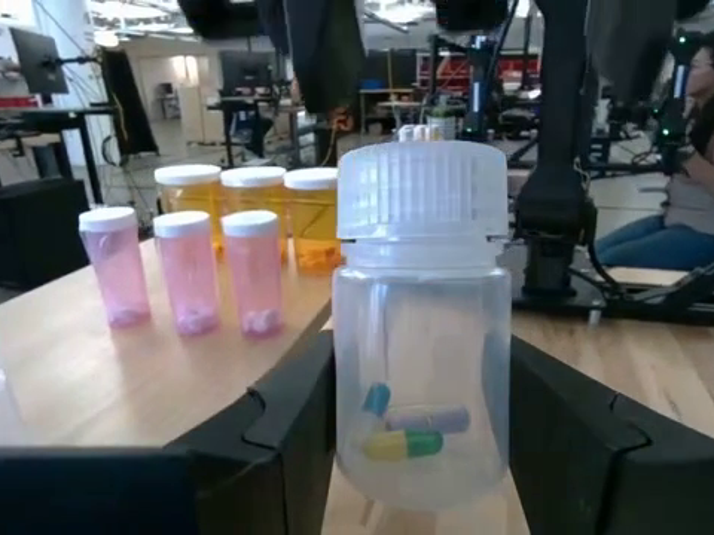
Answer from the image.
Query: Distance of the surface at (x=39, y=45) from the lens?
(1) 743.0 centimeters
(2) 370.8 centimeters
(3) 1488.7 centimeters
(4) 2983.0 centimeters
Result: (2) 370.8 centimeters
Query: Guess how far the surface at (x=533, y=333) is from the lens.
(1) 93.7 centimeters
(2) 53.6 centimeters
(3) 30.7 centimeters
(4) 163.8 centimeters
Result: (2) 53.6 centimeters
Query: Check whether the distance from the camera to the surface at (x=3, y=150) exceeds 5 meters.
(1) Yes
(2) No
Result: (2) No
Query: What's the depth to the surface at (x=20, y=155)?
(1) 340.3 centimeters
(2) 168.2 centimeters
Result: (1) 340.3 centimeters
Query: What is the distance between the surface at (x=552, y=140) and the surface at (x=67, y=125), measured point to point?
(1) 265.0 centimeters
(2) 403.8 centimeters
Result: (2) 403.8 centimeters
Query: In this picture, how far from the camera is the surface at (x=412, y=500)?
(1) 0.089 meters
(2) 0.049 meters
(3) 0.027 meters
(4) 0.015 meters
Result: (1) 0.089 meters
